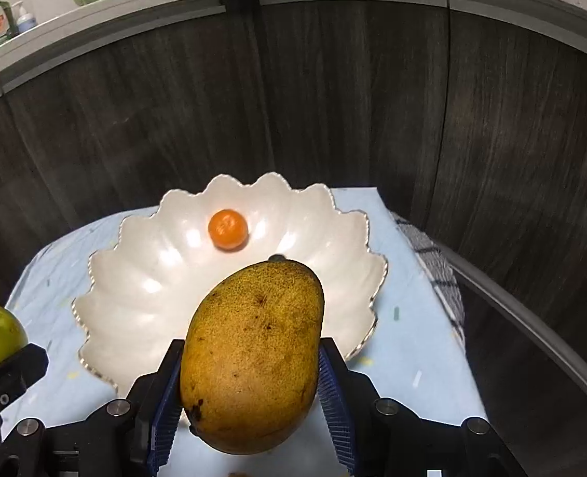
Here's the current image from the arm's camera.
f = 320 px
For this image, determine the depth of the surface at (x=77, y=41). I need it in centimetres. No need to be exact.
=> ~33 centimeters
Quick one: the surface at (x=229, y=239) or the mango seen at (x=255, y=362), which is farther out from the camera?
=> the surface at (x=229, y=239)
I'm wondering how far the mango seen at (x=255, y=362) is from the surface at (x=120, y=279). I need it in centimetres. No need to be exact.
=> ~28 centimeters
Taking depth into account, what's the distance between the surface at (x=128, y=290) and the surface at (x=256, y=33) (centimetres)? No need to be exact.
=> ~50 centimeters
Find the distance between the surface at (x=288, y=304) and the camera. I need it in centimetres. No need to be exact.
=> ~11 centimeters
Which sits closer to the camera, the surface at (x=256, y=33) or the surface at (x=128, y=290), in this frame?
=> the surface at (x=128, y=290)
